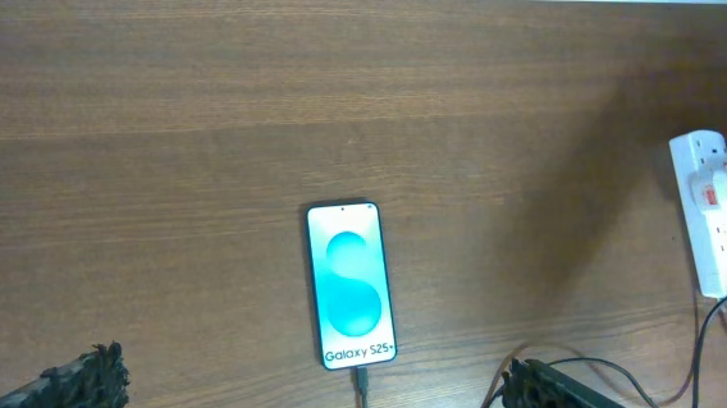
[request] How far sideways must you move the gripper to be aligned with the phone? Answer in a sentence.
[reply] Compared with the fingertips, the phone sits off to the side by 2.6 cm to the right.
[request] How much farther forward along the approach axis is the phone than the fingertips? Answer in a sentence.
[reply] Along the tool axis, the phone sits beyond the tool tip by 27.8 cm.
